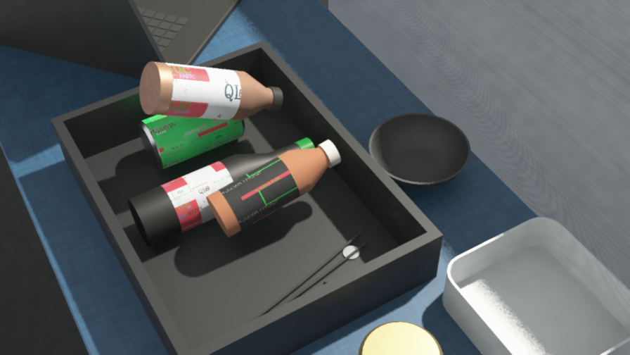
depth of the surface at <69, 151> (centimeters): 93
Euclidean distance the bowl @ <420, 150> to the bottle @ <204, 92> (centimeters): 29
the surface at <543, 186> vs the bottle @ <204, 92> nearer: bottle @ <204, 92>
nearer to lens (the bowl @ <420, 150> / the surface at <219, 11>): bowl @ <420, 150>
